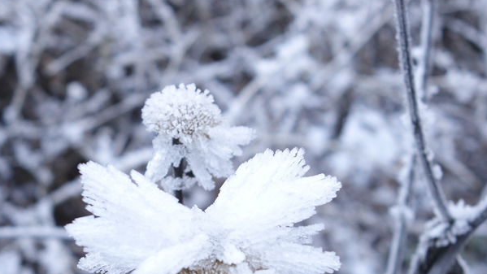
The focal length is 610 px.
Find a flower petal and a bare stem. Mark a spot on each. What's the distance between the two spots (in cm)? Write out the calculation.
Flower petal: at (269, 197), depth ~ 11.1 cm
Bare stem: at (422, 51), depth ~ 15.9 cm
Difference across the image ~ 5.8 cm
Depth difference = 15.9 - 11.1 = 4.8 cm
Distance = sqrt(difference across the image**2 + depth difference**2) = sqrt(5.8**2 + 4.8**2) = 7.5 cm
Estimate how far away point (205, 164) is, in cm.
12.1
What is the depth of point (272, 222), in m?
0.109
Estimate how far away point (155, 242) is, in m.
0.109
